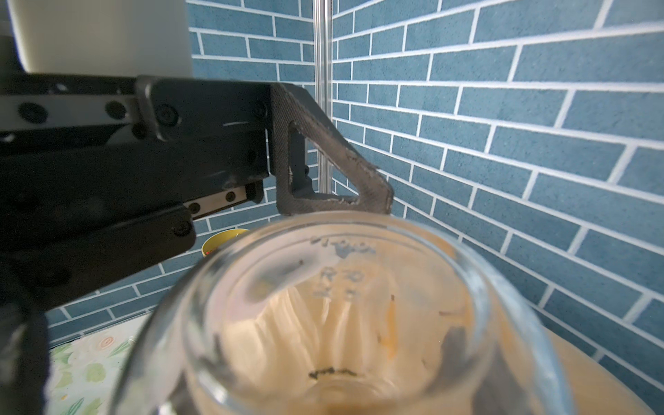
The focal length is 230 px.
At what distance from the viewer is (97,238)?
0.07 m

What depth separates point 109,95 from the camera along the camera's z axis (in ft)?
0.25

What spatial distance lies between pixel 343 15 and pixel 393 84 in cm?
21.6

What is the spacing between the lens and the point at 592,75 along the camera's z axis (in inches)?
9.58

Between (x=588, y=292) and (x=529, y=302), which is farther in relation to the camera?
(x=529, y=302)

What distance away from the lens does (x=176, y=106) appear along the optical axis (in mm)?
80

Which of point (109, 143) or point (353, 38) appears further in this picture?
point (353, 38)

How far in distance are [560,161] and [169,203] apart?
388mm

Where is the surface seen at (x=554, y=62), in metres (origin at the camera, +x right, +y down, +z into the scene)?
(0.250, -0.163, 0.266)

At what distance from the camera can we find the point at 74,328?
1.736 feet

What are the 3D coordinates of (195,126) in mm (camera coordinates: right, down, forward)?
(-52, -31, 86)

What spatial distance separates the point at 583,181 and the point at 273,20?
1.980 feet

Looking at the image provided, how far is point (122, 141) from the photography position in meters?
0.08

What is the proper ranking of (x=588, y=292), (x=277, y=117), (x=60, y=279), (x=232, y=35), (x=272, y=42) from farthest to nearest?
(x=272, y=42) > (x=232, y=35) > (x=588, y=292) > (x=277, y=117) > (x=60, y=279)

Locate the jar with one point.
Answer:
(341, 305)

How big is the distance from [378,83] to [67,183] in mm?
517

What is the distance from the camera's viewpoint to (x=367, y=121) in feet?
1.79

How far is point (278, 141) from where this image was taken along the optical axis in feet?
0.37
